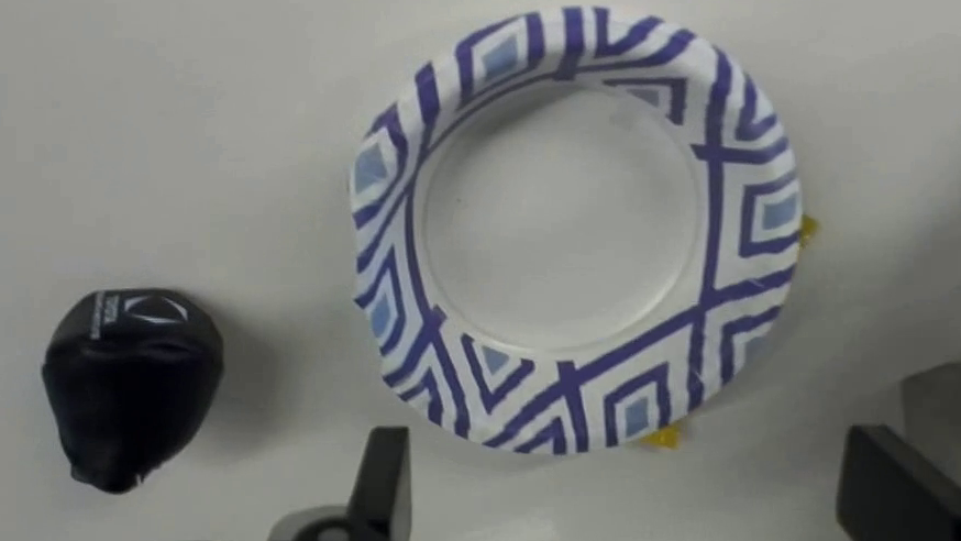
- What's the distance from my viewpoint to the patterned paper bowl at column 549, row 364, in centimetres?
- 30.9 cm.
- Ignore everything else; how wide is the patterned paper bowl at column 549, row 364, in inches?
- 5.5 in.
